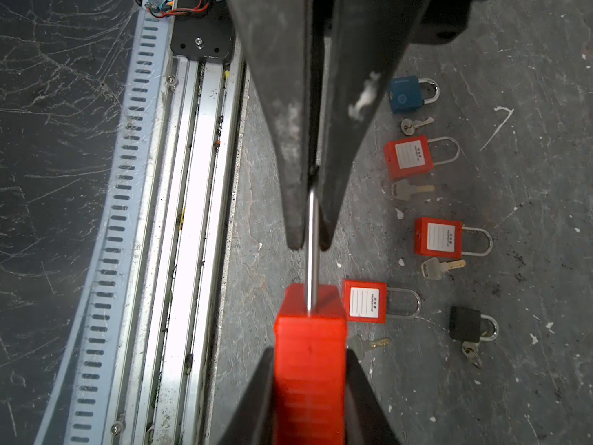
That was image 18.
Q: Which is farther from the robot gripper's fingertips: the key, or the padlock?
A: the padlock
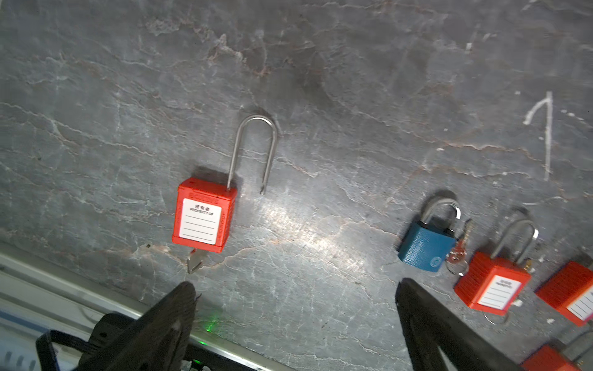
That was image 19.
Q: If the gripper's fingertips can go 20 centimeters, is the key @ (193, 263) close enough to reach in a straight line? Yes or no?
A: yes
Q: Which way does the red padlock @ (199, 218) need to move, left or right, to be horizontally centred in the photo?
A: right
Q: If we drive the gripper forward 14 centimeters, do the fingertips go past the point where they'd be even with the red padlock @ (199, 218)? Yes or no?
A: yes
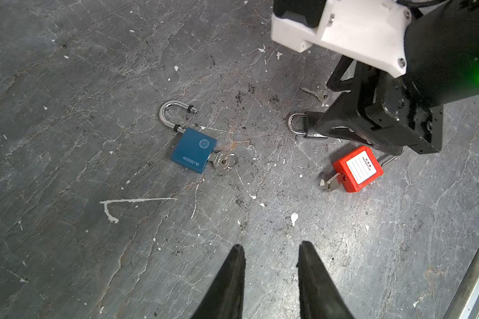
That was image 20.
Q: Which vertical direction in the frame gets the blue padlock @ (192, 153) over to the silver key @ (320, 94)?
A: up
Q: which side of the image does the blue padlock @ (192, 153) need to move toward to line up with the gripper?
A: right
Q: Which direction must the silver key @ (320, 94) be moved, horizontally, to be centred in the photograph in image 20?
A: left
